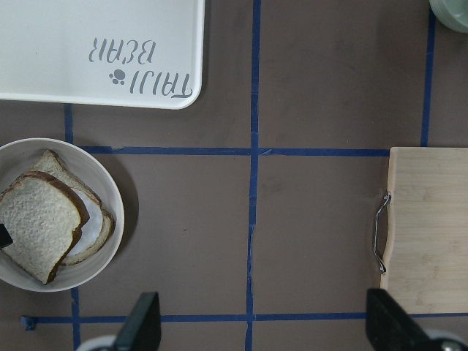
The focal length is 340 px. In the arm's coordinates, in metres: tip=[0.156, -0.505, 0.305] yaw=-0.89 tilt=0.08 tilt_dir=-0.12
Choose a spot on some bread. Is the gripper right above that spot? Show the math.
Bread: pixel (44, 216)
Where the gripper would land: (232, 205)
Error right in the picture ≈ -0.244 m
Error up in the picture ≈ -0.004 m
Picture right, in the arm's axes = (cos(yaw), sin(yaw)) = (cos(-0.89), sin(-0.89)) = (0.629, -0.777)
Picture up, in the arm's axes = (-sin(yaw), cos(yaw)) = (0.777, 0.629)
Move = error right × picture right + error up × picture up = -0.244 × (0.629, -0.777) + (-0.004) × (0.777, 0.629) = (-0.157, 0.187) m
Goal = tip + move = (0.156, -0.505) + (-0.157, 0.187) = (-0.001, -0.318) m
Length of the move = √((-0.157)² + 0.187²) = 0.244 m
Lined up (within 0.02 m)? 0.244 ≥ 0.02, so no
